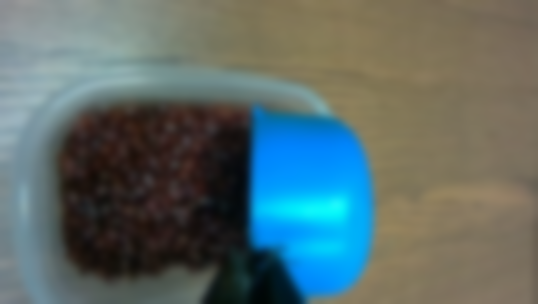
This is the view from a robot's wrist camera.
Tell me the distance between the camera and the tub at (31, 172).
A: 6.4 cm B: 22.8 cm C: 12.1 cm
C
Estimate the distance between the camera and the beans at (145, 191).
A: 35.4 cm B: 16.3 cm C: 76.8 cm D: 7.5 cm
B
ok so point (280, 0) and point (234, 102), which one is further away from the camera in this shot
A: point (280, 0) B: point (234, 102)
A
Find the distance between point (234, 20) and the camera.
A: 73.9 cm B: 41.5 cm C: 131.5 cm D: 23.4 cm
D
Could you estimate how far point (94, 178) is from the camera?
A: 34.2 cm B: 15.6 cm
B
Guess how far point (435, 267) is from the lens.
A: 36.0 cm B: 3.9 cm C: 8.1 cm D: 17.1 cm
A
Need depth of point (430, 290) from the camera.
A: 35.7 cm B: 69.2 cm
A
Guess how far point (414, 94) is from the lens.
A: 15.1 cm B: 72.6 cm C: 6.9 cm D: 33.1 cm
D
